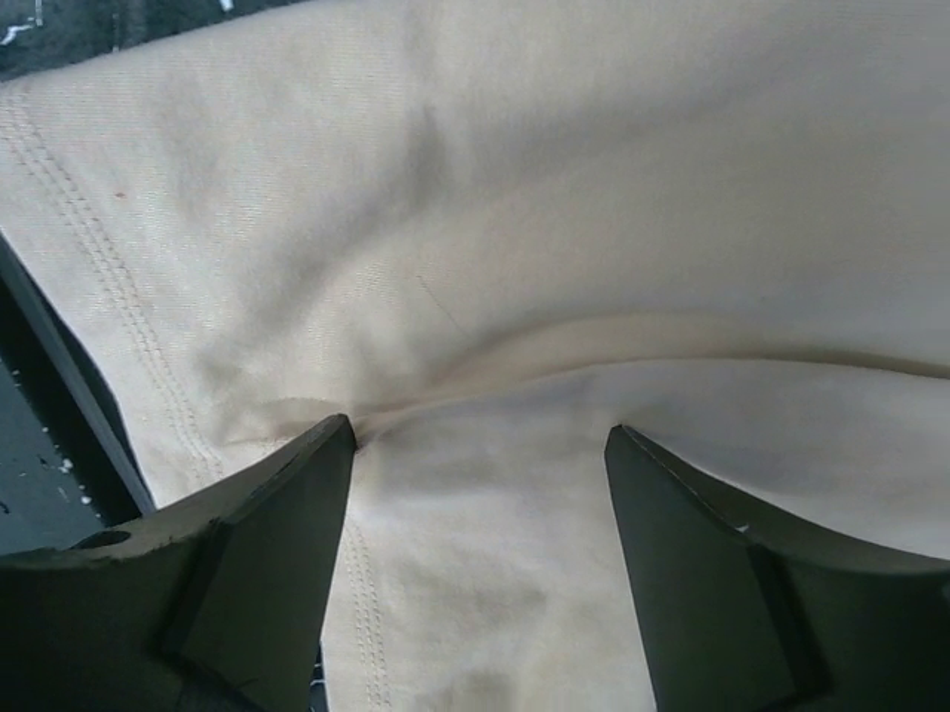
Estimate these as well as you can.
The cloth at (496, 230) sits 5 cm from the gripper's fingertips.
